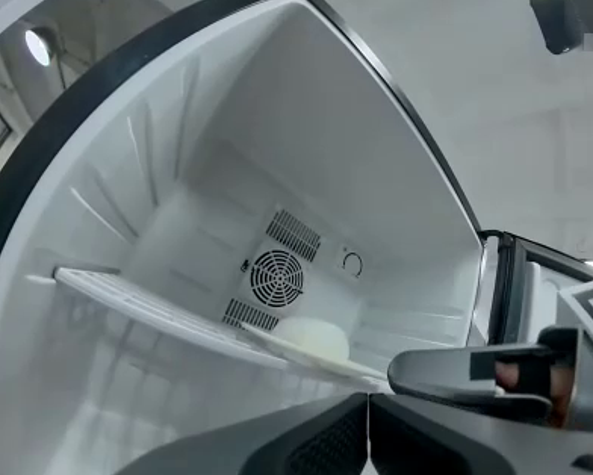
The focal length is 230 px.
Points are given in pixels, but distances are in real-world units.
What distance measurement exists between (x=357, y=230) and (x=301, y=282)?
0.415 feet

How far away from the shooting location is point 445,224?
26.8cm

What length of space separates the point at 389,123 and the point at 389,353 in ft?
0.988

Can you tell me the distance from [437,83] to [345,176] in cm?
265.6

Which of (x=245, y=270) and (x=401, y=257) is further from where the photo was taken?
(x=401, y=257)

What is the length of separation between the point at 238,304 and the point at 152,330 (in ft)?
0.360

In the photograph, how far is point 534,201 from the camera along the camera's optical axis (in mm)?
2074

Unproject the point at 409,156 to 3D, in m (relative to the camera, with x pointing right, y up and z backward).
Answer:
(0.113, 0.090, -0.221)

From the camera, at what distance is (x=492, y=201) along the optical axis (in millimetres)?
2515

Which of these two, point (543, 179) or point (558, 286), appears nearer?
point (558, 286)

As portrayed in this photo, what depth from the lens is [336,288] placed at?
1.238 ft

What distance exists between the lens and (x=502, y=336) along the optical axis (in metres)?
0.178

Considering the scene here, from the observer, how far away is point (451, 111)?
207.8 cm

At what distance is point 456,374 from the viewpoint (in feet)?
0.302

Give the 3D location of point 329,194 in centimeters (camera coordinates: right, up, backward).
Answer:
(4.5, 6.3, -33.3)

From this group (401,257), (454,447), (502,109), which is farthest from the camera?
(502,109)

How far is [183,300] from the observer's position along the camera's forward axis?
10.66 inches
